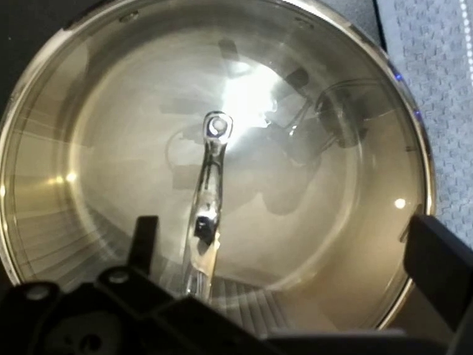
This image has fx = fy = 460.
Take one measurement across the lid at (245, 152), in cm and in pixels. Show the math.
Real size ≈ 23.5 cm
Opposite edges: (11, 101), (431, 194)
Size in pixels = sqrt((431 - 11)^2 + (194 - 101)^2) = 430 px
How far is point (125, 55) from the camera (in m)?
0.346
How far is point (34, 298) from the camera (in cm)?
10.5
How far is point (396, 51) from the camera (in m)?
0.336
